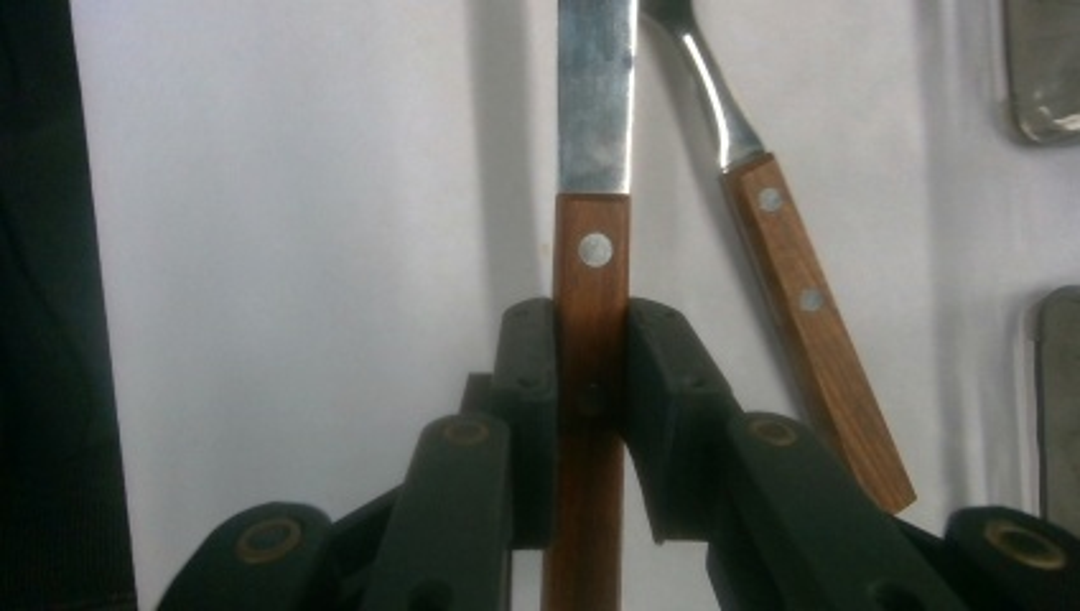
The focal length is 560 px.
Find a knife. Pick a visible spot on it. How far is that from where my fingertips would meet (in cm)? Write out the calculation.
Where the fingertips would meet: pixel (583, 337), depth ≈ 11.2 cm
Knife: pixel (587, 268), depth ≈ 9.0 cm
Forward = object depth - fingertip depth = 9.0 - 11.2 = -2.2 cm
Right of the fingertips ≈ -0.1 cm
Down from the fingertips ≈ -1.3 cm
Total distance = sqrt(forward^2 + right^2 + down^2) = sqrt((-2.2)^2 + (-0.1)^2 + (-1.3)^2) = 2.6 cm
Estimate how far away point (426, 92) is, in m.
0.140
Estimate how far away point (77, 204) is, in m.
0.135
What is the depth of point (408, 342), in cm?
14.0
